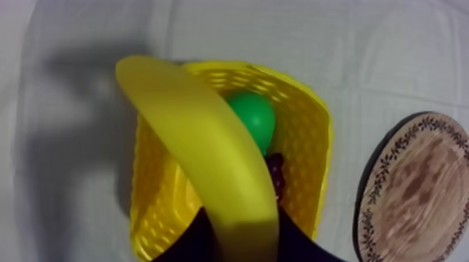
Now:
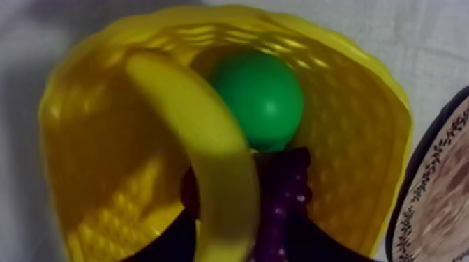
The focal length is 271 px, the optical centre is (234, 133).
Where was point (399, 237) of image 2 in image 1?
[363, 235]
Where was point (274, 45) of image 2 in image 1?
[258, 86]
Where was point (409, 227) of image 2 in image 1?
[371, 227]
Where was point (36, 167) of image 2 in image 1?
[88, 162]
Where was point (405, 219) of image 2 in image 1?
[365, 218]
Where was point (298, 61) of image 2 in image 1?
[272, 97]
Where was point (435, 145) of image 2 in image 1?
[382, 158]
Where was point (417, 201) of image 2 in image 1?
[373, 204]
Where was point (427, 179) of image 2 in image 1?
[379, 186]
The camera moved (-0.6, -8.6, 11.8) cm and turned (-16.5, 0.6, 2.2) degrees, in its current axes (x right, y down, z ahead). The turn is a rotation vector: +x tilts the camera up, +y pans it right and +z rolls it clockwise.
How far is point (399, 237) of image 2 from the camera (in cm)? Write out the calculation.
In image 1: (363, 235)
Lens distortion: too large to triangulate
Depth ≈ 26.5 cm
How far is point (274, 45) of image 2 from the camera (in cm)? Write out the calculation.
In image 1: (258, 86)
Lens distortion: small
Without the rotation = (258, 86) rotated by (16.5, -0.6, -2.2) degrees = (254, -2)
Parallax in y = -2 - 45 = -47 px
Pixels from centre = -2 - 133 = -135 px
Depth = (focal length * move down - pixels from centre * move ahead) / parallax = (271 * (-8.6) - (-135) * 11.8) / (-47) = (-2330.6 - (-1593)) / (-47) = -737.6 / (-47) = 15.7 cm
